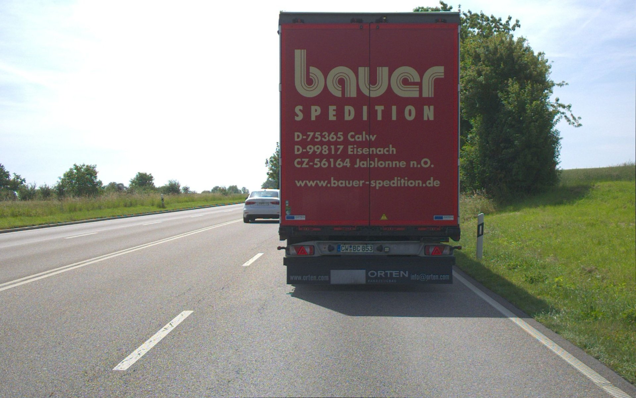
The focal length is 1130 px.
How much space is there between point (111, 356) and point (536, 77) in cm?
3741

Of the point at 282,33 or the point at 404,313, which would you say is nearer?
the point at 404,313

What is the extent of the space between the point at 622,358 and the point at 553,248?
15.9 m

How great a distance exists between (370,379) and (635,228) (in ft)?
80.1

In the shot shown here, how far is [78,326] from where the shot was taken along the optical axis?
40.0ft

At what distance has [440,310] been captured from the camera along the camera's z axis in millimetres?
13831

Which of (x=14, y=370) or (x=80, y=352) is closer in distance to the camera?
(x=14, y=370)

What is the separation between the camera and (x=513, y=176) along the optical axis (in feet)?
144

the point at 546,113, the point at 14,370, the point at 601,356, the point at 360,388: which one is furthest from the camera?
the point at 546,113

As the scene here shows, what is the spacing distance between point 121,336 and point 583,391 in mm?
4933

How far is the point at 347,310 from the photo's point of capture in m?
13.8

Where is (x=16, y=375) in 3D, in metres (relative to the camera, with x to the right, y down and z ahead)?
(-2.37, 1.42, 8.99)

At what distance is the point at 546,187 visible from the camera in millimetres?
44353

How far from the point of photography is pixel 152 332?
11601 millimetres

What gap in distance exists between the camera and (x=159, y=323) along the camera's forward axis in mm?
12356

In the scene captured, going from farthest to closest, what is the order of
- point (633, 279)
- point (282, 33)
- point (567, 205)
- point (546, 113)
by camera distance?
1. point (546, 113)
2. point (567, 205)
3. point (633, 279)
4. point (282, 33)

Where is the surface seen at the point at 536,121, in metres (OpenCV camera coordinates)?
(8.38, -2.77, 43.11)

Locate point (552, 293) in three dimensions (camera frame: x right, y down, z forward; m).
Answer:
(3.33, 1.38, 16.02)

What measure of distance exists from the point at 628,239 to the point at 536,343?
1790 centimetres

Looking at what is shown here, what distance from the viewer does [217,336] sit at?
11.5 m

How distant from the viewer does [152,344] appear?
1070 cm

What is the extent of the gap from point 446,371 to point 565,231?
22.2 m

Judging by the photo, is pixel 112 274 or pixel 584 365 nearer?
pixel 584 365
